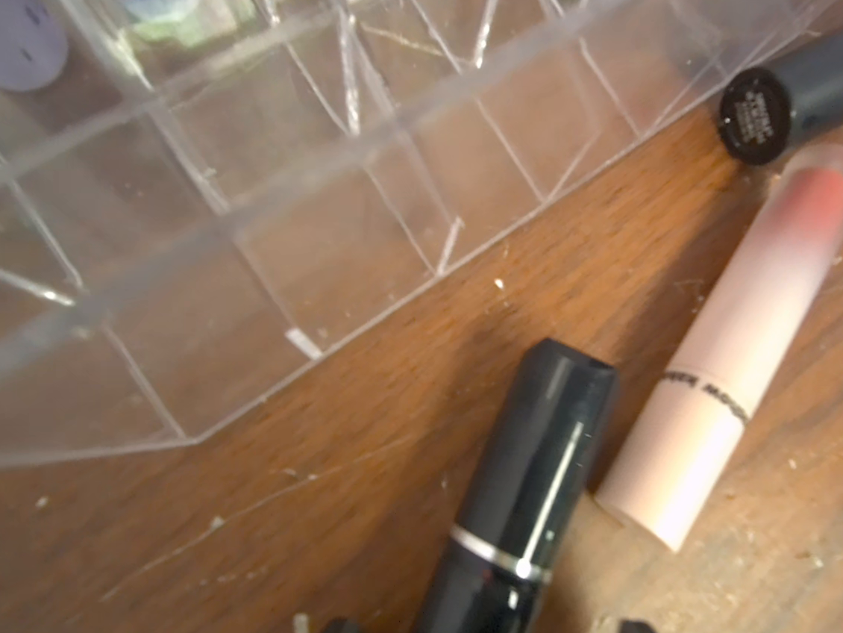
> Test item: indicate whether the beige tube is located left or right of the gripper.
Right.
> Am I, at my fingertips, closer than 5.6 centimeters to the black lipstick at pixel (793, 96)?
Nope.
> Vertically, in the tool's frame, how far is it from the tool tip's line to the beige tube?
Up: 3.7 centimeters.
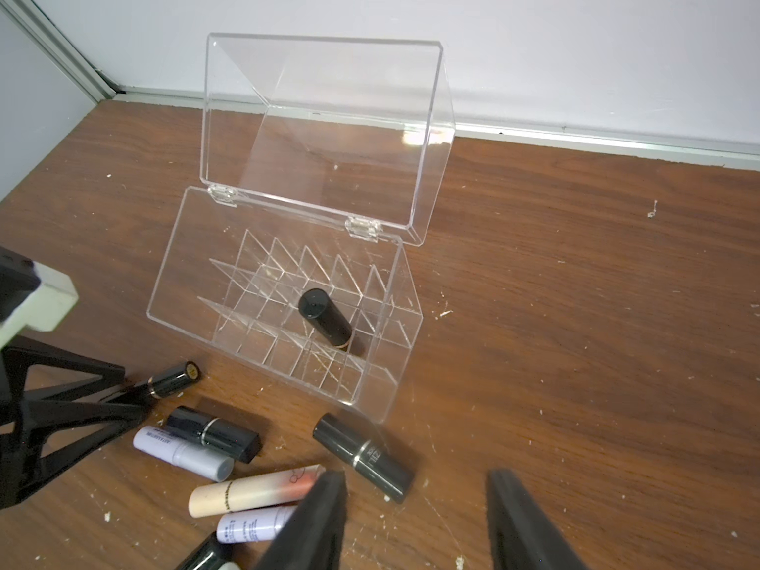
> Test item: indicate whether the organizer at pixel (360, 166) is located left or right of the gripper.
Left.
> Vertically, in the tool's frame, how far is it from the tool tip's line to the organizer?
Up: 4.2 centimeters.
